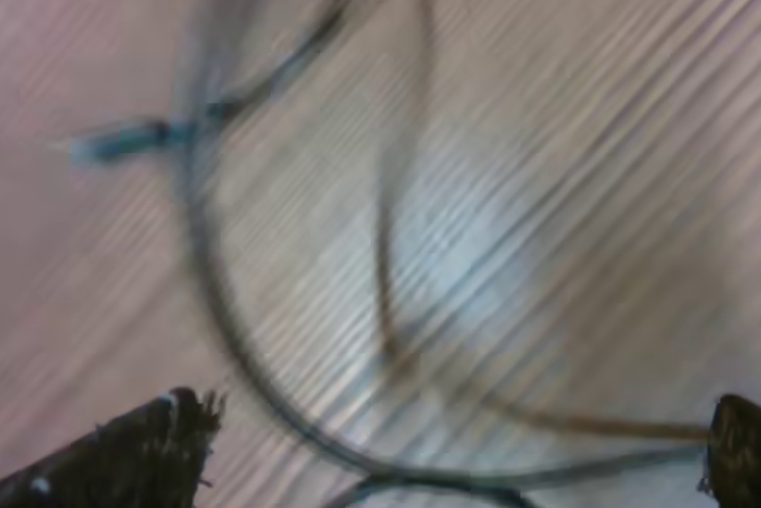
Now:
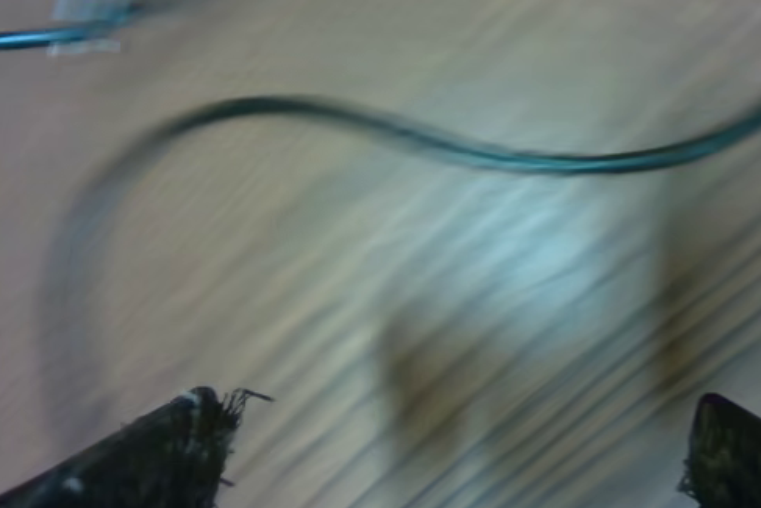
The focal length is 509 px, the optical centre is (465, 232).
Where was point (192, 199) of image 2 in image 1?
[286, 351]
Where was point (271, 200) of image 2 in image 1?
[363, 346]
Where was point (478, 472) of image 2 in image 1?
out of view
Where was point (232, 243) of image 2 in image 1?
[329, 386]
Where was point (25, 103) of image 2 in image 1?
[97, 275]
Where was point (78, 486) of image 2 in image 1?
on the gripper
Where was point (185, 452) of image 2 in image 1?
on the gripper
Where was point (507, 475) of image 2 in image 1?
out of view
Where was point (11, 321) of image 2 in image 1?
hidden
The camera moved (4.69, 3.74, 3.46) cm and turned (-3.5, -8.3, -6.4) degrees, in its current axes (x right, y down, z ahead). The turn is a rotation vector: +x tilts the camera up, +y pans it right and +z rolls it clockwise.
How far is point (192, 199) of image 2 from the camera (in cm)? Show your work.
Same point in image 1: (286, 351)
Lens distortion: small
With the camera's turn undone = (286, 351) rotated by (3.5, 8.3, 6.4) degrees = (357, 299)
Disparity in x = 357 − 192 = 165 px
Pixels from centre = 357 − 465 = -108 px
Depth = (focal length × move right − pixels from centre × move ahead) / disparity = (509 × 4.69 − (-108) × 3.46) / 165 = (2387.21 − (-373.68)) / 165 = 2760.89 / 165 = 16.7 cm
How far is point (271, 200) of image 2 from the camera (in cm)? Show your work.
Same point in image 1: (363, 346)
Lens distortion: small
With the camera's turn undone = (363, 346) rotated by (3.5, 8.3, 6.4) degrees = (429, 304)
Disparity in x = 429 − 271 = 158 px
Pixels from centre = 429 − 465 = -36 px
Depth = (focal length × move right − pixels from centre × move ahead) / disparity = (509 × 4.69 − (-36) × 3.46) / 158 = (2387.21 − (-124.56)) / 158 = 2511.77 / 158 = 15.9 cm
